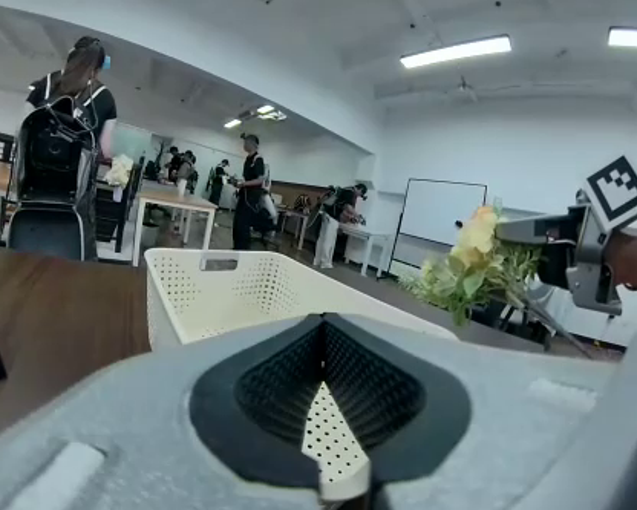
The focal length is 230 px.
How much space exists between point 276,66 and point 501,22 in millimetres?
2739

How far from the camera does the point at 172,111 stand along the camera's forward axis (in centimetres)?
398.5

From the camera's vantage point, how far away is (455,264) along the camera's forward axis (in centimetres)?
29.6

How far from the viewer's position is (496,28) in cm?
135.8

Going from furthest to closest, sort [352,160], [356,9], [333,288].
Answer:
1. [352,160]
2. [356,9]
3. [333,288]

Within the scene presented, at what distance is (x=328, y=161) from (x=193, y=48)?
3.38 m

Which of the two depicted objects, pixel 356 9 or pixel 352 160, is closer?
pixel 356 9

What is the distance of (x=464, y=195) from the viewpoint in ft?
9.23

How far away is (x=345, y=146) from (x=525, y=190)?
3.29 m

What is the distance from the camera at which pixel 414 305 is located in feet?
2.54

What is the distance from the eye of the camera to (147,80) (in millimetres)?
3414

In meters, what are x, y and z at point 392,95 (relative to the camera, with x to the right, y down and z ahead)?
(1.267, -2.621, 3.161)

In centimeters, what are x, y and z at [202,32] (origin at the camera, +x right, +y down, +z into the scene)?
(-127.9, -225.8, 158.4)

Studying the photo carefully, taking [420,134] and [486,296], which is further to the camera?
[420,134]

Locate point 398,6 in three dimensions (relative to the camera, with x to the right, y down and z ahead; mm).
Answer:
(918, -2705, 1564)

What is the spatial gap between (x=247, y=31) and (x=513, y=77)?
349.2 centimetres

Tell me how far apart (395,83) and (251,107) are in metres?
3.14

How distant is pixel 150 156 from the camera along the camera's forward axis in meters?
4.15

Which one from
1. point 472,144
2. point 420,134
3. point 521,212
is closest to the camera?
point 521,212

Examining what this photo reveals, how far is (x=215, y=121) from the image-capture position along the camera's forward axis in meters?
4.62

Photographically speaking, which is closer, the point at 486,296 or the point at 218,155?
the point at 486,296

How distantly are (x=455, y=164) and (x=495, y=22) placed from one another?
6.525ft

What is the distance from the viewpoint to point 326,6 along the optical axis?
1.79 meters
